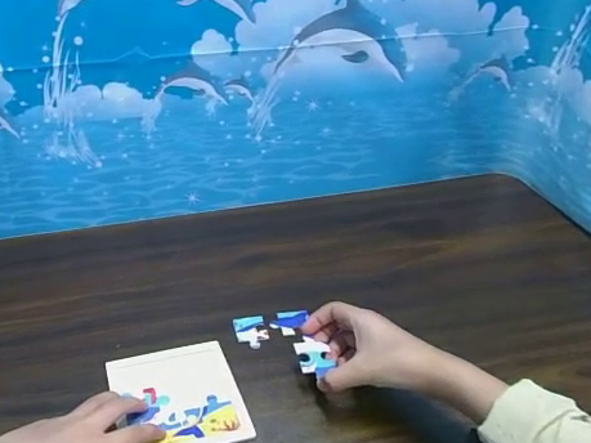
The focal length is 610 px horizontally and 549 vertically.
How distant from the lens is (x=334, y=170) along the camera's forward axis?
2.613 feet

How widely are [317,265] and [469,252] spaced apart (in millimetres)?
174

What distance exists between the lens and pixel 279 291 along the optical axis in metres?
0.67

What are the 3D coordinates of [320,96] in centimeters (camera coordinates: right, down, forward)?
(3.0, -16.1, 71.3)

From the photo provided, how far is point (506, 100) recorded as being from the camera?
796 mm

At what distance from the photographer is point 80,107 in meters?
0.63

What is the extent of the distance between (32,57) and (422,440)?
1.700 feet

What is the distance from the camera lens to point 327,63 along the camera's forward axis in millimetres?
686

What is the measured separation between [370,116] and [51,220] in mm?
413

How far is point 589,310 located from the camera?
0.70 m

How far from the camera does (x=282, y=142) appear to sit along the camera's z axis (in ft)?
2.43

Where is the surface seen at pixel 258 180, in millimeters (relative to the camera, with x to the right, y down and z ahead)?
(-45, -56, 770)

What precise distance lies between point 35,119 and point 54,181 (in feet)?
0.32

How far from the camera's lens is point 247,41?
635 millimetres

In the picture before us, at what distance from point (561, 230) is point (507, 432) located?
41.1 cm

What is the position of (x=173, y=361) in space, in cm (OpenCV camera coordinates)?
(-11.4, 14.5, 58.3)

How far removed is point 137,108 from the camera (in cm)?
64.8
